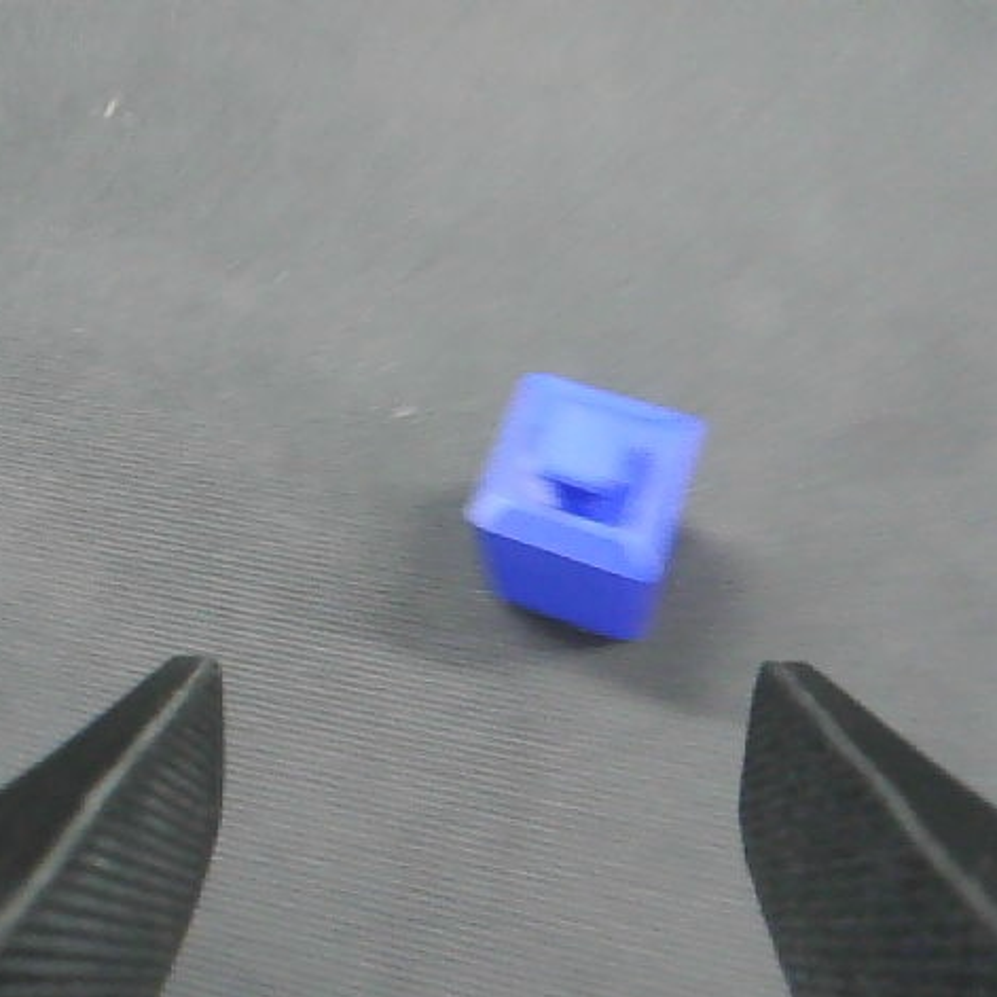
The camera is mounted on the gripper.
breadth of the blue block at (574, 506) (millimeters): 50
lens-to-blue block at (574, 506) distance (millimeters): 260
